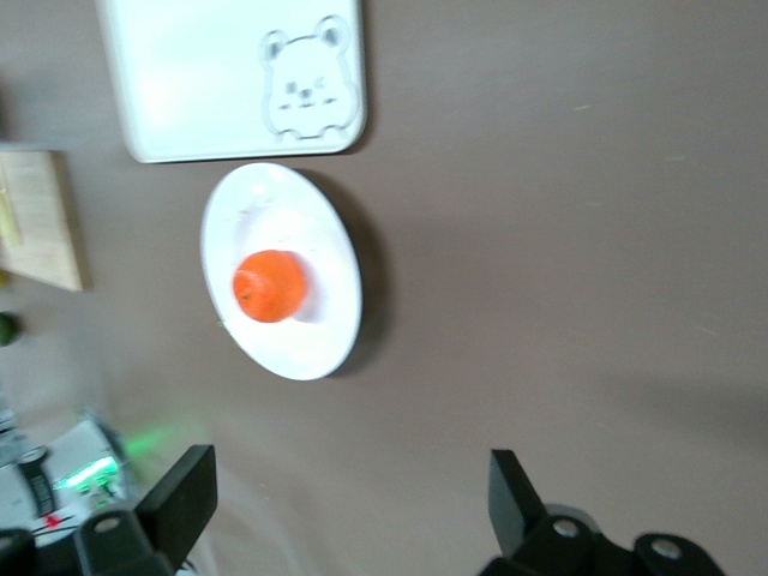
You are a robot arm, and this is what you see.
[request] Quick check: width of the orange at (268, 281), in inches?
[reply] Close to 2.8 in.
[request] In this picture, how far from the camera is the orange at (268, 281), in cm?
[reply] Somewhere near 45.0 cm.
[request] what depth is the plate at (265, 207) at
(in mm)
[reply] The depth is 488 mm.
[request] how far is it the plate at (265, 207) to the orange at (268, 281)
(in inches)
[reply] My estimate is 3.5 in.
